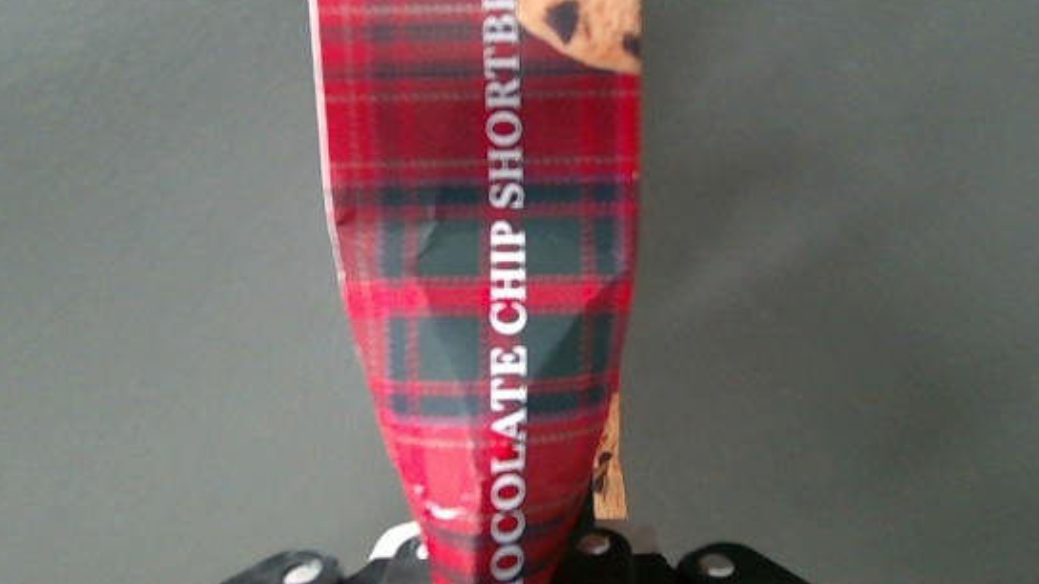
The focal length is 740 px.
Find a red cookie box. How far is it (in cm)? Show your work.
Location: (487, 212)
Edge pixels: (335, 254), (636, 241)
Apparent span = √((636 − 335)² + (254 − 241)²) = 301 px
Physical span ≈ 3.3 cm
Distance from the camera = focal length × physical span / apparent span = 740 × 3.3 / 301 = 8.1 cm
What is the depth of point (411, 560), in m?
0.112
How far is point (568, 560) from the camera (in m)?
0.114
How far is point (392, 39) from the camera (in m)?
0.078
